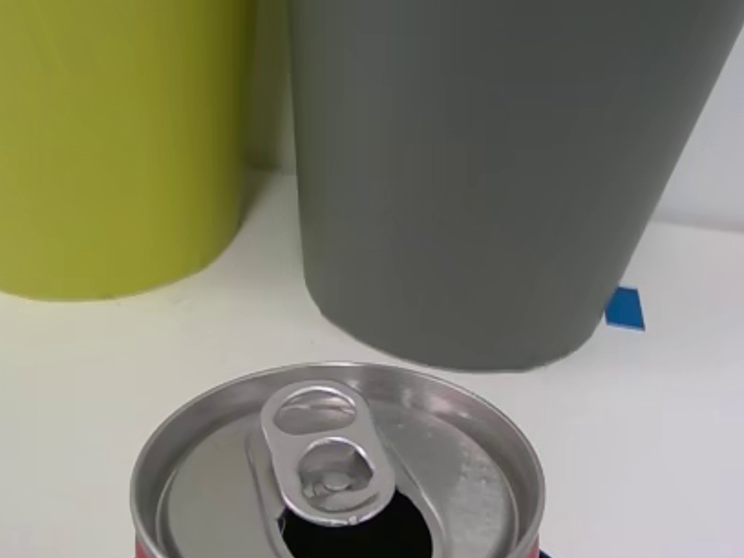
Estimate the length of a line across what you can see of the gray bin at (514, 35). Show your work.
Real size: about 16.2 cm
Edges: (293, 47), (732, 47)
Size in the image = 732 - 293 = 439 px
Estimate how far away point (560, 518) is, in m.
0.256
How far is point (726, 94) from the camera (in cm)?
40.1
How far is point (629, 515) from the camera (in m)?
0.258
